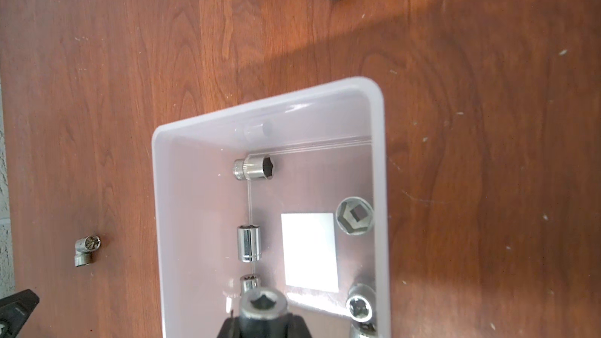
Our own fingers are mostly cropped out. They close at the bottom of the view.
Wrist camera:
Q: In this image, is the storage box at pixel (x=189, y=208) less than 4 centimeters from the tips of the fingers?
1: Yes 2: No
A: 2
Q: if the hand moves 2.9 centimeters straight ahead, does it still fall short of the white square at pixel (x=310, y=254)
1: Yes 2: No
A: 1
Q: Need to align with the socket at pixel (x=263, y=306): what's my horizontal and vertical correction?
1: 0.1 centimeters to the left, 2.1 centimeters down 2: 0.1 centimeters to the left, 2.1 centimeters up
A: 2
Q: What is the lateral distance, with direction, from the gripper tips to the white square at pixel (x=310, y=254)?
1: 2.7 centimeters to the left 2: 2.7 centimeters to the right
A: 2
